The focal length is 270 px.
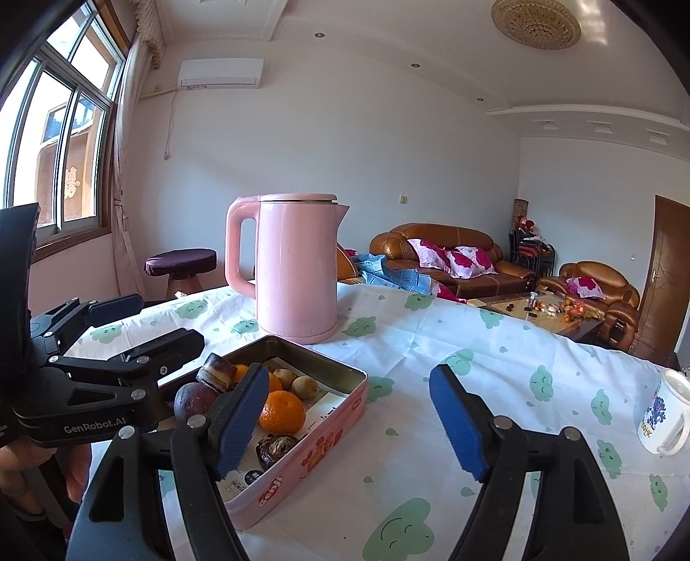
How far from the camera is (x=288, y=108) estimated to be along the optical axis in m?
2.027

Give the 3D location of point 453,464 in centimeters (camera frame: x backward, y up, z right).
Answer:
(-20.1, -15.9, 10.0)

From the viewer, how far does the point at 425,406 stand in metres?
0.283

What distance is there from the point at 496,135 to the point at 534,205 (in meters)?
1.324

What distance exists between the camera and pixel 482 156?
3.140 m

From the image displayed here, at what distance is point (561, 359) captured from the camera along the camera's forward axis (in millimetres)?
308

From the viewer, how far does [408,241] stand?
2.605 m

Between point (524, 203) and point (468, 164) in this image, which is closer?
point (468, 164)

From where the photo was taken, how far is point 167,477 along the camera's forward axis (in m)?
0.150

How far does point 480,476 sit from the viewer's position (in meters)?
0.063

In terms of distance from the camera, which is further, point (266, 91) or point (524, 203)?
point (524, 203)

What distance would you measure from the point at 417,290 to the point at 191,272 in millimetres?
1584

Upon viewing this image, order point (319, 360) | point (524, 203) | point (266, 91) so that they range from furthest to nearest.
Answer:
point (524, 203) → point (266, 91) → point (319, 360)

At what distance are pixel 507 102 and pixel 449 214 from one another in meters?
2.042

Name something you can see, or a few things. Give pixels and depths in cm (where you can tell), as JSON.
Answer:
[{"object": "pink metal tin", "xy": [311, 453], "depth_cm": 18.8}, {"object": "white mug", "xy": [664, 414]}, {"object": "dark purple round fruit", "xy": [192, 399], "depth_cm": 19.8}, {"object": "tall pink kettle", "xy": [296, 268], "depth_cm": 37.8}]

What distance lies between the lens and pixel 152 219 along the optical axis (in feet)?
6.038

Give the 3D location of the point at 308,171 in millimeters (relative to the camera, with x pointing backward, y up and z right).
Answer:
(-2339, 1210, -387)

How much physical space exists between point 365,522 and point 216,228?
97.39 inches
